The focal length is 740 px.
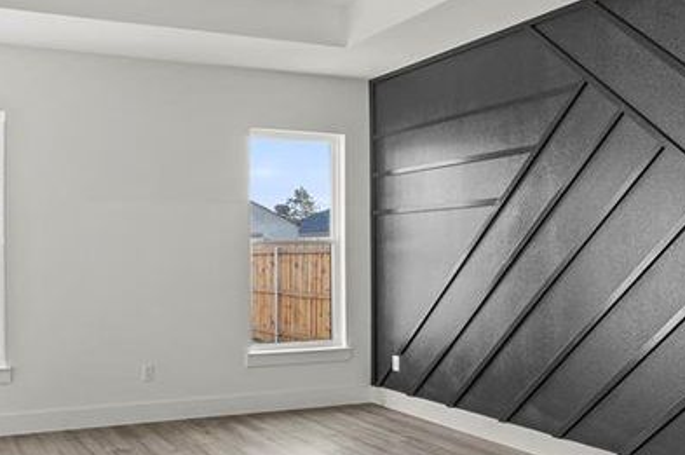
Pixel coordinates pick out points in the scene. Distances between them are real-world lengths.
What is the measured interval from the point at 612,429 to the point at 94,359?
10.6 ft

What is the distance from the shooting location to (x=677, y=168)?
412cm

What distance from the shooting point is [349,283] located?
614 cm

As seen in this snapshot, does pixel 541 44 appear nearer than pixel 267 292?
Yes

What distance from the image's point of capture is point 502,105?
16.8 feet

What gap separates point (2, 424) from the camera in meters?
4.63

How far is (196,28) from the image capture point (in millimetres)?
4708

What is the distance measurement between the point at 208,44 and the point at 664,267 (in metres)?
3.02

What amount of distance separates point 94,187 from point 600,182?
3.18 metres

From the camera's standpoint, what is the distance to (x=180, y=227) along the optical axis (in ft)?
17.7

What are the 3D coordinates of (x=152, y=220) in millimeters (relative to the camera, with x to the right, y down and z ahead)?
(-1399, -51, 5266)

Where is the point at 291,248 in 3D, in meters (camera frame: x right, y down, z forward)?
(-0.44, 0.17, 6.04)

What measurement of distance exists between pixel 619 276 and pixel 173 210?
2907 mm

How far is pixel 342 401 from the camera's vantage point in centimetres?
605

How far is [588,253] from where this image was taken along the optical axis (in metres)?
4.55

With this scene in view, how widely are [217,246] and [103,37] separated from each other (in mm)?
1741

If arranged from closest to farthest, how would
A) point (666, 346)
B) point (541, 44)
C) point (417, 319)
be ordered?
point (666, 346), point (541, 44), point (417, 319)

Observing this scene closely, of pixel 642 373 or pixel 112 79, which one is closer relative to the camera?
pixel 642 373

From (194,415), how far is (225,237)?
1.36 metres

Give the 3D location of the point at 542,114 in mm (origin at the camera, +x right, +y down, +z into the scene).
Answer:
(1157, -677, 4849)

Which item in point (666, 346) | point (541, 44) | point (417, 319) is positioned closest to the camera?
point (666, 346)

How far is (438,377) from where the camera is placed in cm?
559

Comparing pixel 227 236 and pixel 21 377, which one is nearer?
pixel 21 377
